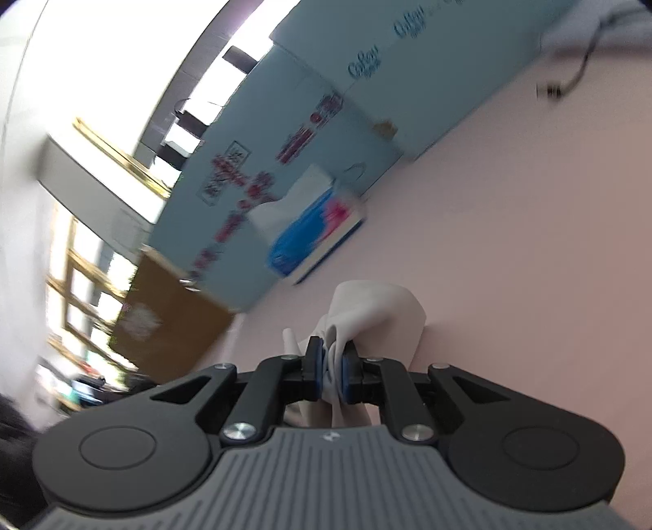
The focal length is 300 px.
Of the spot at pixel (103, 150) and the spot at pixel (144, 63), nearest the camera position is the spot at pixel (103, 150).
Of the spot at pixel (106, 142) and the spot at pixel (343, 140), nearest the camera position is the spot at pixel (343, 140).
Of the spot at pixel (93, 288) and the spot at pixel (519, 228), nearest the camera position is the spot at pixel (519, 228).
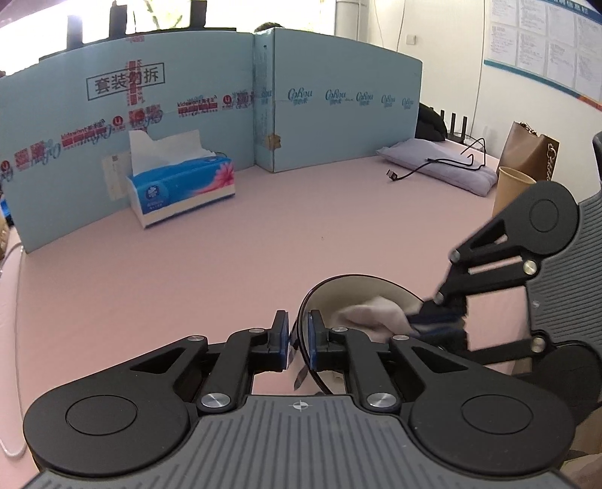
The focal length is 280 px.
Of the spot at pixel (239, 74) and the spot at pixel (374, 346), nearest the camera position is the spot at pixel (374, 346).
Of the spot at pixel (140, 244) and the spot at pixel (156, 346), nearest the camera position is the spot at pixel (156, 346).
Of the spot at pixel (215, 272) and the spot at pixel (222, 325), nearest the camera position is the spot at pixel (222, 325).
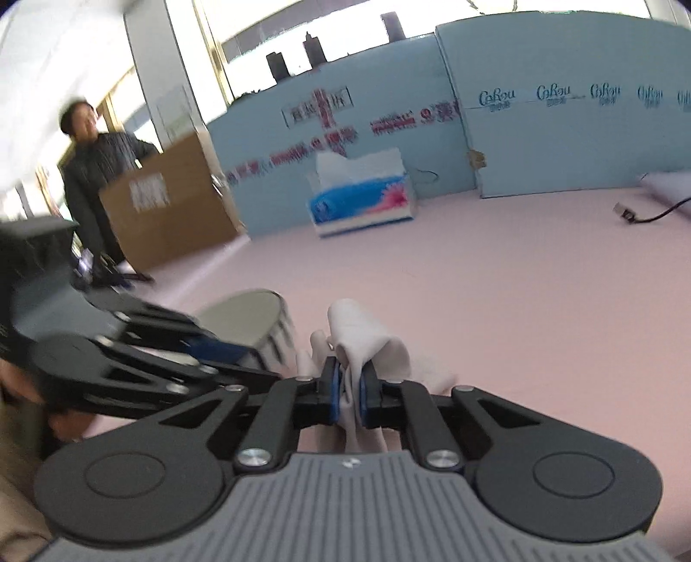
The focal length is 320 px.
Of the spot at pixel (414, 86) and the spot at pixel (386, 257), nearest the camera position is the spot at pixel (386, 257).
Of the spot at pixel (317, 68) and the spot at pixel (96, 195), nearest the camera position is the spot at pixel (317, 68).
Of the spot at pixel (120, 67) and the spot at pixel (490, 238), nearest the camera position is the spot at pixel (490, 238).
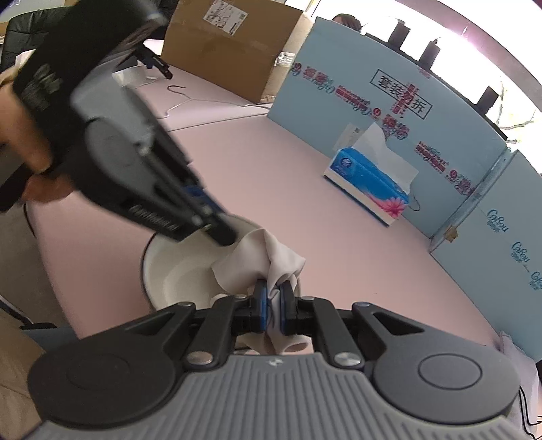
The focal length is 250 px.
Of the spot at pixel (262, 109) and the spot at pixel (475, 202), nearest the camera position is the spot at pixel (475, 202).
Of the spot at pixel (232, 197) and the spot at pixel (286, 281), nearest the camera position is the spot at pixel (286, 281).
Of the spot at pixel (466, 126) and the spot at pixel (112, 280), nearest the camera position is the spot at pixel (112, 280).
